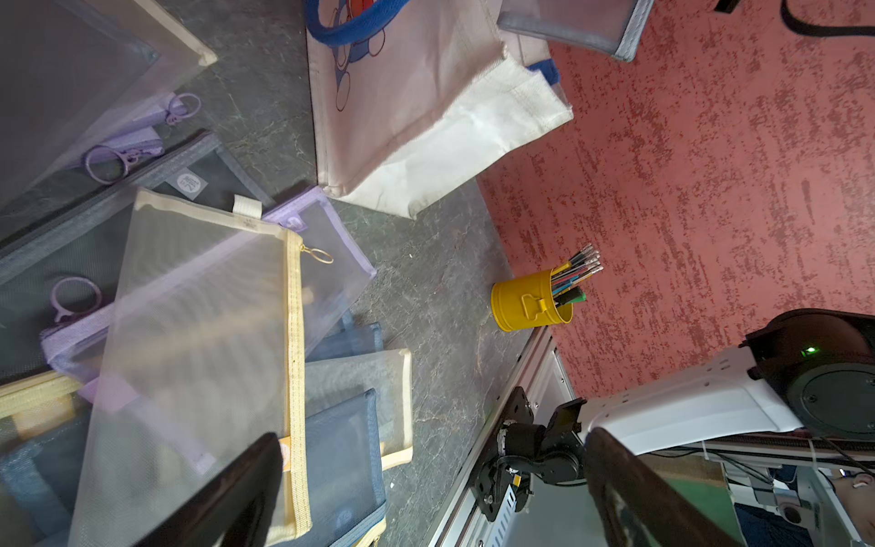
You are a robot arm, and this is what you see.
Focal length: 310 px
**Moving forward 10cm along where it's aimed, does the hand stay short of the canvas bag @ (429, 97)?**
Yes.

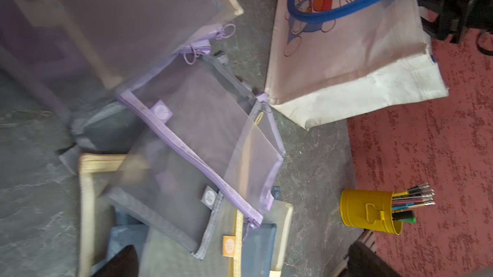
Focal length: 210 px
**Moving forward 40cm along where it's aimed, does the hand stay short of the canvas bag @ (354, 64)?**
No.

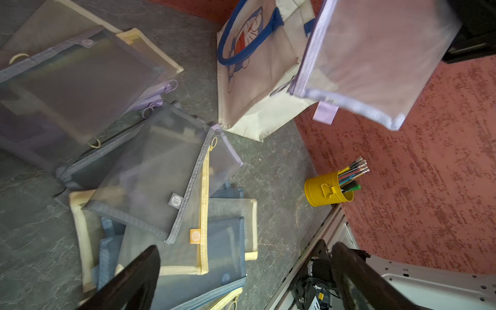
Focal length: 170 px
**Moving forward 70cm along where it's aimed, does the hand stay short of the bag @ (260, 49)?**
No.

